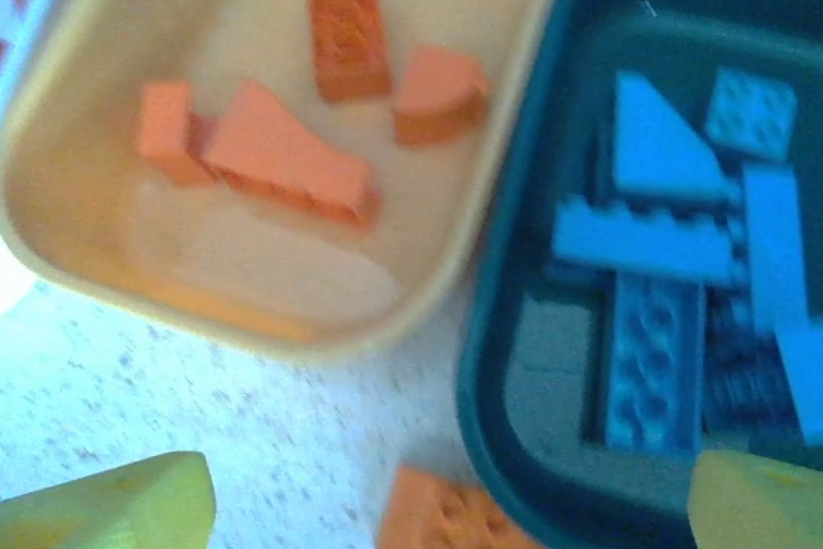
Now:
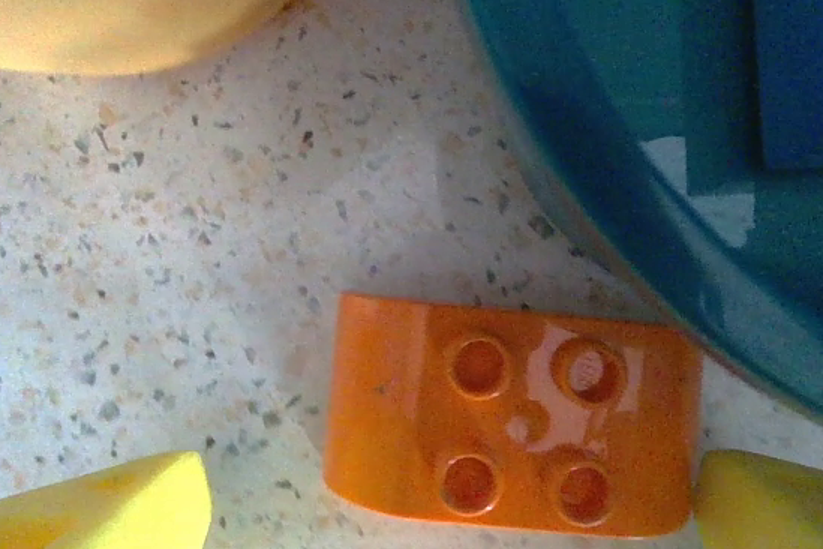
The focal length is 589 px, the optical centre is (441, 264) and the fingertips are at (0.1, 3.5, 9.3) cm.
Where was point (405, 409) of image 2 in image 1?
[417, 519]
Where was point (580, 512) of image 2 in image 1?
out of view
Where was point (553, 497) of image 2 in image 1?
out of view
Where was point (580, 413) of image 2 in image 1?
[489, 535]
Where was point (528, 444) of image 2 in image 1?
[465, 544]
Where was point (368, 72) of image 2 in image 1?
[431, 365]
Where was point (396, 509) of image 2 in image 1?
out of view
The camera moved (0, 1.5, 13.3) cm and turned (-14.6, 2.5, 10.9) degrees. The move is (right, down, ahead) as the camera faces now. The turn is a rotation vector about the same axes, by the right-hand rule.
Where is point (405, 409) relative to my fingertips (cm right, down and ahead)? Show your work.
Same point in image 1: (417, 519)
Lens distortion: too large to triangulate
Estimated depth ≈ 8.6 cm
Right of the camera = (x - centre x) × depth / focal length = (405 - 441) × 8.6 / 589 = -0.5 cm
Down from the camera = (y - centre y) × depth / focal length = (409 - 264) × 8.6 / 589 = 2.1 cm
From the fingertips = (right, down, depth) - fingertips = (-0.5, 2.1, 8.6) - (0.1, 3.5, 9.3) = (-0.6, -1.4, -0.7) cm
Between the fingers? maybe
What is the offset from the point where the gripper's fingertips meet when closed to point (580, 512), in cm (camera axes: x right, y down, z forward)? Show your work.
Same point in image 1: out of view, so can't triangulate
Estimated depth ≈ 8.2 cm
Right of the camera = (x - centre x) × depth / focal length = (580 - 441) × 8.2 / 589 = 1.9 cm
Down from the camera = (y - centre y) × depth / focal length = (512 - 264) × 8.2 / 589 = 3.5 cm
From the fingertips = (right, down, depth) - fingertips = (1.9, 3.5, 8.2) - (0.1, 3.5, 9.3) = (1.8, 0.0, -1.1) cm
Between the fingers? yes
